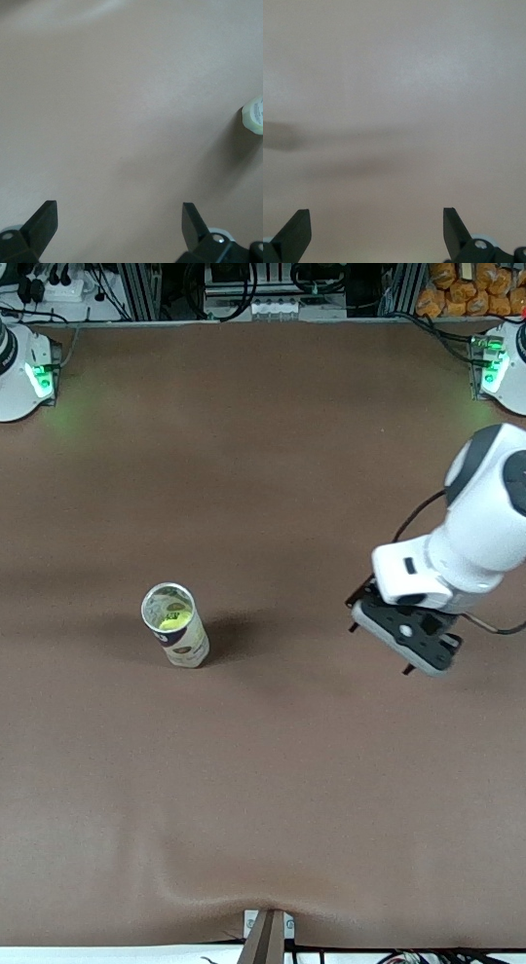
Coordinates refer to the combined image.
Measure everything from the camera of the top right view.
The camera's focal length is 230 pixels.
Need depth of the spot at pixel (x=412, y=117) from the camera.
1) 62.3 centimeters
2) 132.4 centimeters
1) 62.3 centimeters
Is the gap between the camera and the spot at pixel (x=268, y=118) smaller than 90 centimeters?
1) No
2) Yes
2) Yes
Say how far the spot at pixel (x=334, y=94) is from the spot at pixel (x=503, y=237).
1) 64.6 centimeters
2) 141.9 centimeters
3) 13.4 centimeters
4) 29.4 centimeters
1) 64.6 centimeters
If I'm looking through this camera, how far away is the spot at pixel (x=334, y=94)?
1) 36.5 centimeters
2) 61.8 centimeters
2) 61.8 centimeters
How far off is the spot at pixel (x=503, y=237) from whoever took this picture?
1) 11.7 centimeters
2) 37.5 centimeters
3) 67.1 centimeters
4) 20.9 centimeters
3) 67.1 centimeters
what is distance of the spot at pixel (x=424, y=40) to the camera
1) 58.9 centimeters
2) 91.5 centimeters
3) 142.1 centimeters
1) 58.9 centimeters
